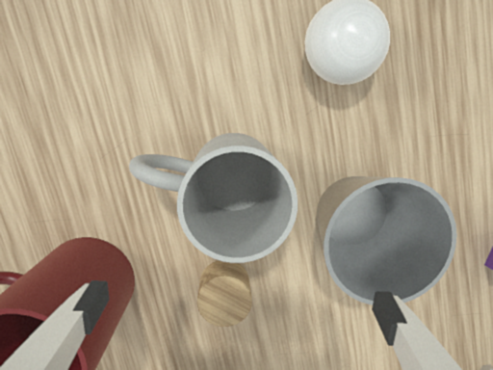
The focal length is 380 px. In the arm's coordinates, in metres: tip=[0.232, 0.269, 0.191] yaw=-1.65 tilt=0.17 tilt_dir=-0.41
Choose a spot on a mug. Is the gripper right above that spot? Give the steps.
Mug: at (227, 197)
Spot straight below the gripper: (233, 201)
Offset right in the image ≈ -0.005 m
Offset up in the image ≈ 0.004 m
Image right, in the arm's axes = (cos(yaw), sin(yaw)) = (cos(-1.65), sin(-1.65)) = (-0.079, -0.997)
Image up, in the arm's axes = (-sin(yaw), cos(yaw)) = (0.997, -0.079)
Move = offset right × image right + offset up × image up = -0.005 × (-0.079, -0.997) + 0.004 × (0.997, -0.079) = (0.004, 0.005) m
New position = tip + move = (0.232, 0.269) + (0.004, 0.005) = (0.236, 0.274) m
Length of the move = √(0.004² + 0.005²) = 0.006 m
Lined up (within 0.02 m)? 0.006 < 0.02, so yes
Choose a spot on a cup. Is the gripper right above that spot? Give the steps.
Cup: at (385, 236)
Spot straight below the gripper: (233, 201)
Offset right in the image ≈ 0.124 m
Offset up in the image ≈ -0.023 m
Image right, in the arm's axes = (cos(yaw), sin(yaw)) = (cos(-1.65), sin(-1.65)) = (-0.079, -0.997)
Image up, in the arm's axes = (-sin(yaw), cos(yaw)) = (0.997, -0.079)
Move = offset right × image right + offset up × image up = 0.124 × (-0.079, -0.997) + (-0.023) × (0.997, -0.079) = (-0.033, -0.122) m
New position = tip + move = (0.232, 0.269) + (-0.033, -0.122) = (0.199, 0.147) m
Length of the move = √((-0.033)² + (-0.122)²) = 0.126 m
Lined up (within 0.02 m)? 0.126 ≥ 0.02, so no
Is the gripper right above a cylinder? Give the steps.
Cylinder: at (224, 294)
Spot straight below the gripper: (233, 201)
Offset right in the image ≈ -0.005 m
Offset up in the image ≈ -0.066 m
Image right, in the arm's axes = (cos(yaw), sin(yaw)) = (cos(-1.65), sin(-1.65)) = (-0.079, -0.997)
Image up, in the arm's axes = (-sin(yaw), cos(yaw)) = (0.997, -0.079)
Move = offset right × image right + offset up × image up = -0.005 × (-0.079, -0.997) + (-0.066) × (0.997, -0.079) = (-0.065, 0.010) m
New position = tip + move = (0.232, 0.269) + (-0.065, 0.010) = (0.167, 0.279) m
Length of the move = √((-0.065)² + 0.010²) = 0.066 m
Lined up (within 0.02 m)? 0.066 ≥ 0.02, so no
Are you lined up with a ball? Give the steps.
Ball: at (347, 40)
Spot straight below the gripper: (233, 201)
Offset right in the image ≈ 0.066 m
Offset up in the image ≈ 0.118 m
Image right, in the arm's axes = (cos(yaw), sin(yaw)) = (cos(-1.65), sin(-1.65)) = (-0.079, -0.997)
Image up, in the arm's axes = (-sin(yaw), cos(yaw)) = (0.997, -0.079)
Move = offset right × image right + offset up × image up = 0.066 × (-0.079, -0.997) + 0.118 × (0.997, -0.079) = (0.112, -0.075) m
New position = tip + move = (0.232, 0.269) + (0.112, -0.075) = (0.344, 0.194) m
Length of the move = √(0.112² + (-0.075)²) = 0.135 m
Lined up (within 0.02 m)? 0.135 ≥ 0.02, so no
